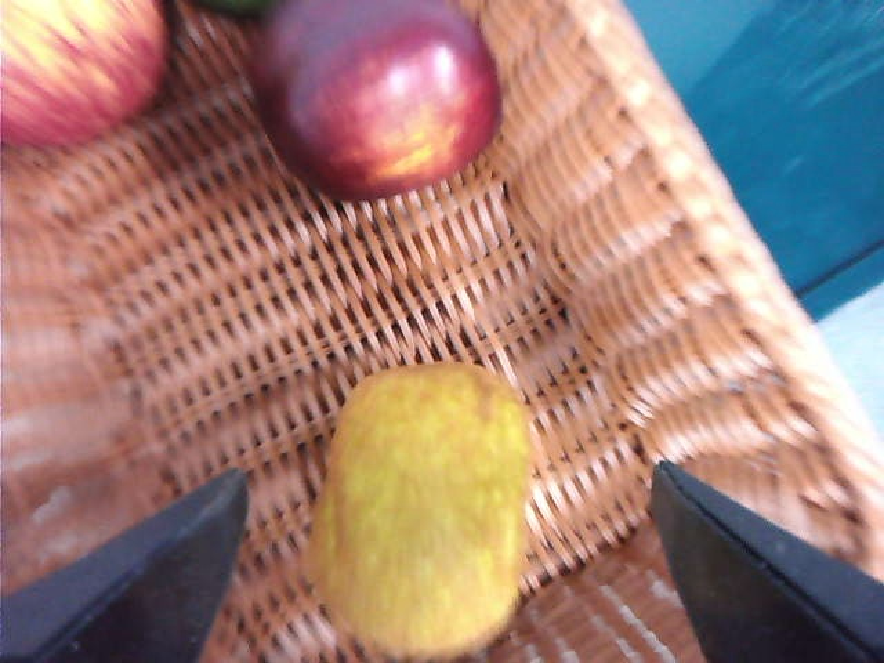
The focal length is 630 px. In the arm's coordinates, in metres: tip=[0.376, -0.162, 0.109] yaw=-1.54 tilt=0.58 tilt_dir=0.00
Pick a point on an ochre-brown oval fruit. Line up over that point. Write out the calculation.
Ochre-brown oval fruit: at (421, 504)
Going straight down, the gripper lands at: (455, 481)
Offset right in the picture ≈ -0.008 m
Offset up in the picture ≈ -0.005 m
Picture right, in the arm's axes = (cos(yaw), sin(yaw)) = (cos(-1.54), sin(-1.54)) = (0.031, -1.000)
Picture up, in the arm's axes = (-sin(yaw), cos(yaw)) = (1.000, 0.031)
Move = offset right × picture right + offset up × picture up = -0.008 × (0.031, -1.000) + (-0.005) × (1.000, 0.031) = (-0.005, 0.008) m
New position = tip + move = (0.376, -0.162) + (-0.005, 0.008) = (0.371, -0.154) m
Distance to move = √((-0.005)² + 0.008²) = 0.009 m
Lined up already (within 0.02 m)? 0.009 < 0.02, so yes
